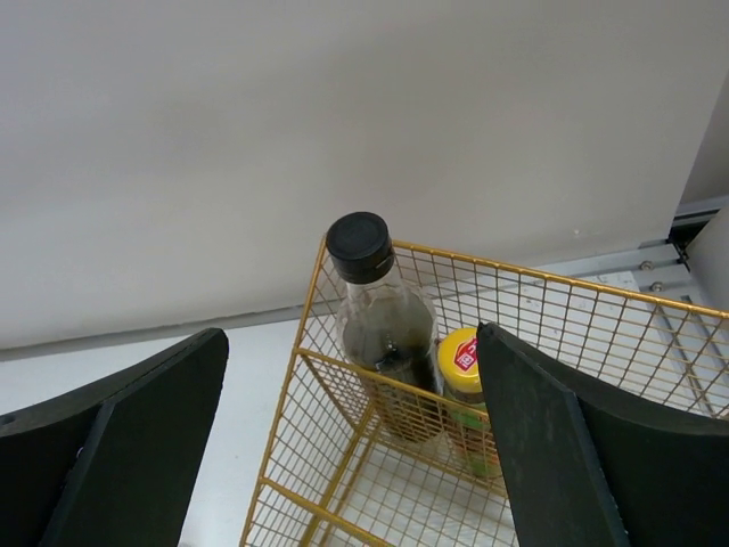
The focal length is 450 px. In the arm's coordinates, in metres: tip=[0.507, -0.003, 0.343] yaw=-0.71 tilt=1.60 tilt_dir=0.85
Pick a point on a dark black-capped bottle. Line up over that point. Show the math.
Dark black-capped bottle: at (381, 312)
Spot straight below the gripper: (455, 537)
Gap right in the image ≈ -0.006 m
Gap up in the image ≈ 0.067 m
Image right, in the arm's axes = (cos(yaw), sin(yaw)) = (cos(-0.71), sin(-0.71)) = (0.758, -0.652)
Image up, in the arm's axes = (-sin(yaw), cos(yaw)) = (0.652, 0.758)
Move = gap right * image right + gap up * image up = -0.006 * (0.758, -0.652) + 0.067 * (0.652, 0.758) = (0.039, 0.055) m
New position = tip + move = (0.507, -0.003) + (0.039, 0.055) = (0.546, 0.052) m
Length of the move = sqrt(0.039^2 + 0.055^2) = 0.067 m
Lined up before the move (within 0.02 m)? 0.067 >= 0.02, so no
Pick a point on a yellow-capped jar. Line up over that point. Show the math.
Yellow-capped jar: at (467, 370)
Spot straight below the gripper: (455, 537)
Gap right in the image ≈ 0.034 m
Gap up in the image ≈ 0.029 m
Image right, in the arm's axes = (cos(yaw), sin(yaw)) = (cos(-0.71), sin(-0.71)) = (0.758, -0.652)
Image up, in the arm's axes = (-sin(yaw), cos(yaw)) = (0.652, 0.758)
Move = gap right * image right + gap up * image up = 0.034 * (0.758, -0.652) + 0.029 * (0.652, 0.758) = (0.045, 0.000) m
New position = tip + move = (0.507, -0.003) + (0.045, 0.000) = (0.552, -0.003) m
Length of the move = sqrt(0.045^2 + 0.000^2) = 0.045 m
Lined up before the move (within 0.02 m)? 0.045 >= 0.02, so no
